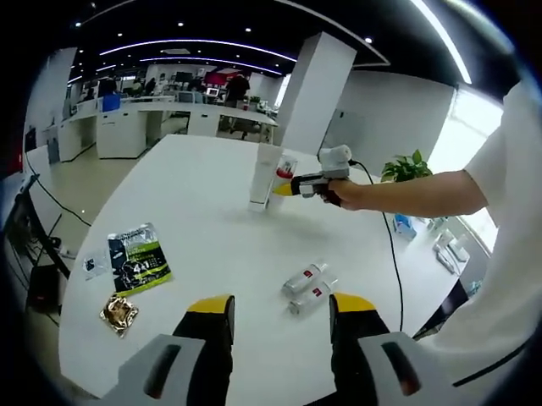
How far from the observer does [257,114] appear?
269.4 centimetres

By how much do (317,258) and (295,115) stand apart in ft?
8.417

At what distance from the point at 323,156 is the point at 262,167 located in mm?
140

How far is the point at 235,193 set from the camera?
0.524 m

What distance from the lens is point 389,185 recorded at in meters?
0.325

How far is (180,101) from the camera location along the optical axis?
2.403m

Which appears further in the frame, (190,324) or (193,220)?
(193,220)

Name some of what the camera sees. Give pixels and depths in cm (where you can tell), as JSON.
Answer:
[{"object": "desk", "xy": [203, 212], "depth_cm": 41.3}, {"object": "small clear packet", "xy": [95, 267]}, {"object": "tall white tube", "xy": [264, 175], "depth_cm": 41.6}, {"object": "small gold packet", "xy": [118, 313]}]

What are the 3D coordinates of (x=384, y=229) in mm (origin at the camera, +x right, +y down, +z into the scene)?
(422, 59, 631)

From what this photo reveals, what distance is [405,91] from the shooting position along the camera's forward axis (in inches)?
69.48

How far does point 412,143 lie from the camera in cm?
183.9

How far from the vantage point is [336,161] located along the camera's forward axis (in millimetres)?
367

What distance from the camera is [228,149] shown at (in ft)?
2.709

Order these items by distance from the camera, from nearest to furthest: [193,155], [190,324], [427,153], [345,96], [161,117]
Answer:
[190,324] < [193,155] < [427,153] < [161,117] < [345,96]

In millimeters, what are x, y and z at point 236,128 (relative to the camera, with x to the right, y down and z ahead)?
(-784, -1607, 2973)

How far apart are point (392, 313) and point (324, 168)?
0.380m

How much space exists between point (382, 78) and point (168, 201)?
363.2cm

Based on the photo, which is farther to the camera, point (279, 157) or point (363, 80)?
point (363, 80)
